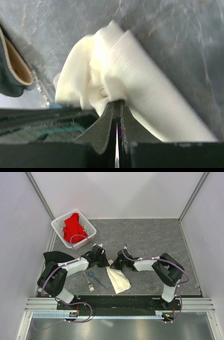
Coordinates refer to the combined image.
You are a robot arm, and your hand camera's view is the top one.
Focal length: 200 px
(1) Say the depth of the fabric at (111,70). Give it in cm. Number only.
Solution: 13
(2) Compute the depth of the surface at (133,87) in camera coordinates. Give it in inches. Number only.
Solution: 5
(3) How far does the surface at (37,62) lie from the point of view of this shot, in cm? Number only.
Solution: 29
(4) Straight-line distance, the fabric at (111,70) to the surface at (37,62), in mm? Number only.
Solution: 191
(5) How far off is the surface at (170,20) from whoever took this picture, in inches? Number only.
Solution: 4
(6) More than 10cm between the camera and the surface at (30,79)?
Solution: Yes
